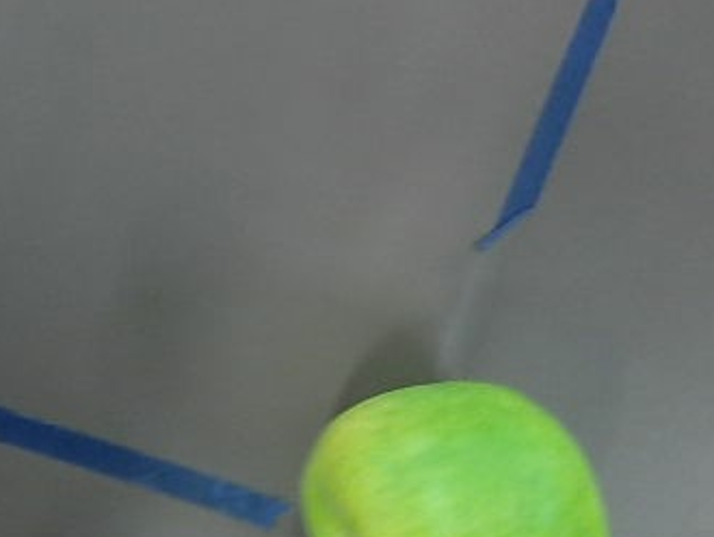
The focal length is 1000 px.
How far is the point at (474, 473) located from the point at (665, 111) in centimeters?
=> 14.1
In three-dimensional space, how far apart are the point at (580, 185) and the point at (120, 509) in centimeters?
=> 17.2
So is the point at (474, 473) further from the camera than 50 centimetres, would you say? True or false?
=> false
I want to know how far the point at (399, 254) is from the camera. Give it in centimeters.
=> 30.7
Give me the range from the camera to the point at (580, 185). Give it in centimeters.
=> 31.9
